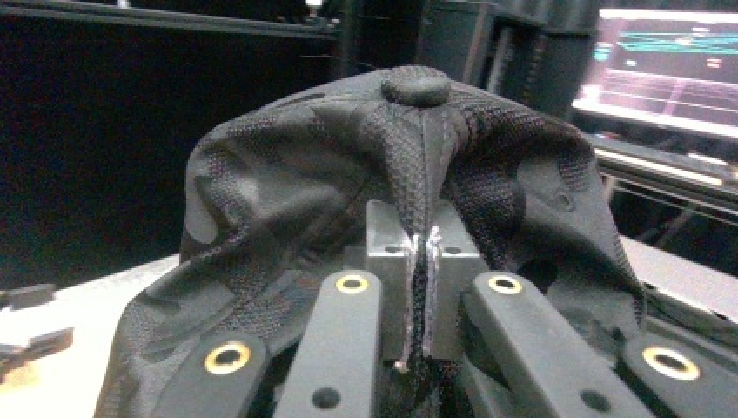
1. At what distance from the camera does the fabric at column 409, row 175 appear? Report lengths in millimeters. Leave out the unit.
98
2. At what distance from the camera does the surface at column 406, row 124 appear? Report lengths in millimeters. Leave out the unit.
108
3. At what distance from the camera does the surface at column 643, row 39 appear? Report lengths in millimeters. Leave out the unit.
1186
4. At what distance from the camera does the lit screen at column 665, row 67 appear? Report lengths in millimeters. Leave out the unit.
1176
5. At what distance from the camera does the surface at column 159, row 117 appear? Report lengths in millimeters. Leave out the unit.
996
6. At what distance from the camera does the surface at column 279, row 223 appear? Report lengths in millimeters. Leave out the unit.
126
